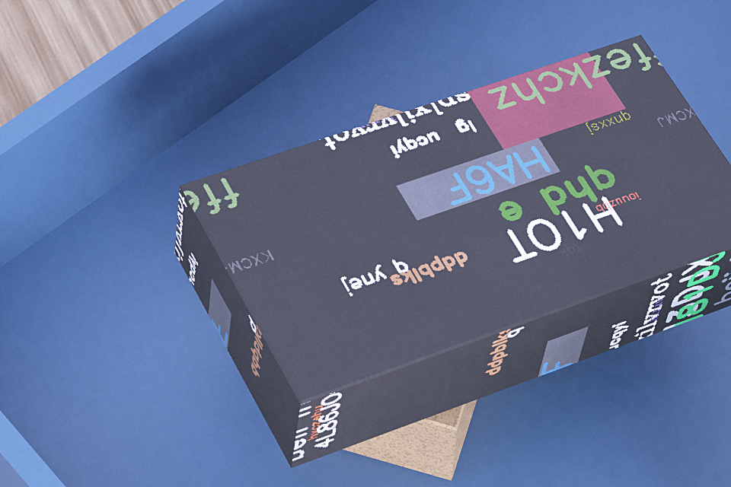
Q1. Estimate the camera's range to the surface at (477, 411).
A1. 971 mm.

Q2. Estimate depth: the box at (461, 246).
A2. 892 mm.

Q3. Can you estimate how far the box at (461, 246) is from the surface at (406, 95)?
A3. 152 mm.

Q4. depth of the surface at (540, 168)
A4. 914 mm.

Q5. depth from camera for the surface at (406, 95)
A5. 1032 mm.

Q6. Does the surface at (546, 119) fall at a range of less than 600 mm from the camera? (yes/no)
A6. No.

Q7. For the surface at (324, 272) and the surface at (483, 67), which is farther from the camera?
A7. The surface at (483, 67).

